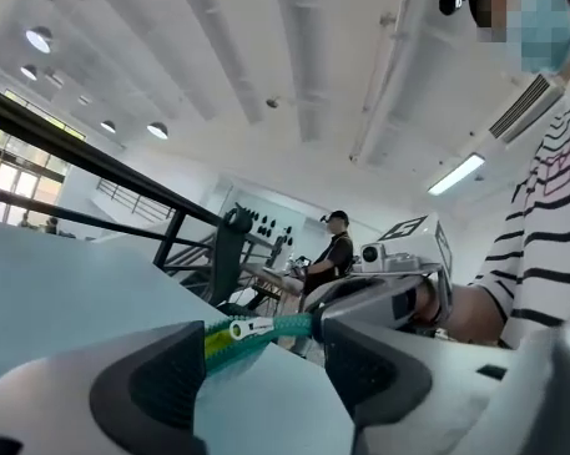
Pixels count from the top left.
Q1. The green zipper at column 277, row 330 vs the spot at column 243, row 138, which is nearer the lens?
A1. green zipper at column 277, row 330

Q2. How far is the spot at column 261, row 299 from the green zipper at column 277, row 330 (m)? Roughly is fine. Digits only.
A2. 1.5

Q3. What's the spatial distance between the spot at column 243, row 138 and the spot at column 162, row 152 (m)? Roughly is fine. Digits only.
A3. 2.7

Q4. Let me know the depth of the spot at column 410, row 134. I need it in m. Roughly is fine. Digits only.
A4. 2.8

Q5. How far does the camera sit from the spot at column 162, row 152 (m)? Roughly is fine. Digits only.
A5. 5.0

